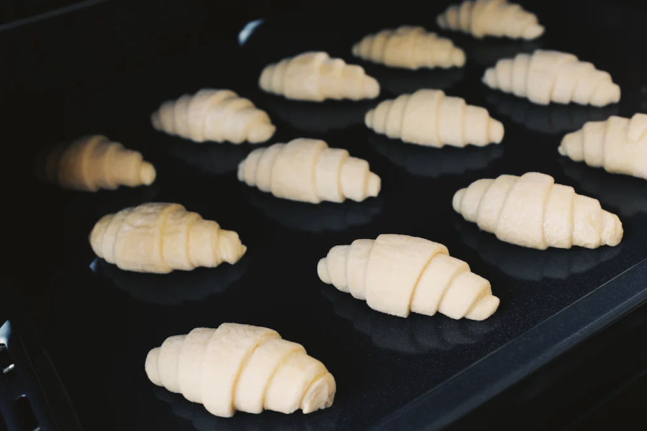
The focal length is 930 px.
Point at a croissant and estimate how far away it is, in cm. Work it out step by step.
Pixel: (240, 370)
Edge pixels: (146, 357), (334, 384)
Apparent span = √((334 − 146)² + (384 − 357)²) = 190 px
Real span ≈ 10.5 cm
Depth = focal length × real span / apparent span = 930 × 10.5 / 190 = 51.4 cm
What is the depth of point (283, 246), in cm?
64.4
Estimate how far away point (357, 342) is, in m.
0.558
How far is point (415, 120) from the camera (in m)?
0.721
